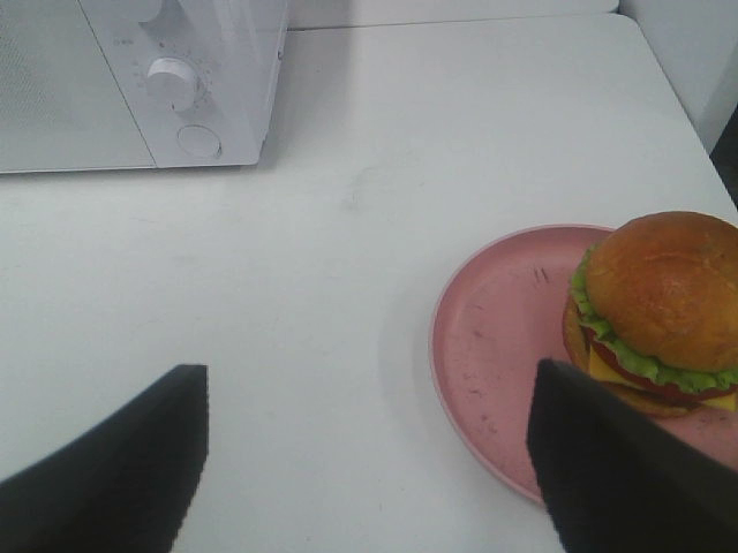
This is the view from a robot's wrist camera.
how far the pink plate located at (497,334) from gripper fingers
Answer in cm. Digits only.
30.0
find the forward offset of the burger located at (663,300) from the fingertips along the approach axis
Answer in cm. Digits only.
16.4
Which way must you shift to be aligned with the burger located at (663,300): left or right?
right
